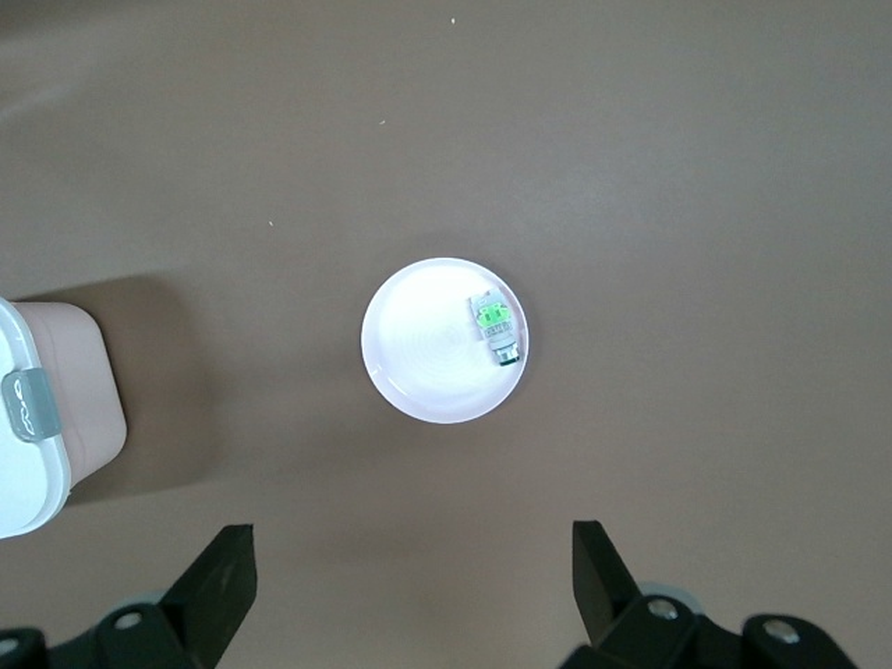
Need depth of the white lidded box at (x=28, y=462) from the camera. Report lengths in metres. approximately 0.489 m
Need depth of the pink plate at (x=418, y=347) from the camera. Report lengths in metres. approximately 0.608 m
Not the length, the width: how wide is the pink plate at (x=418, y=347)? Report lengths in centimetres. approximately 18.5 cm
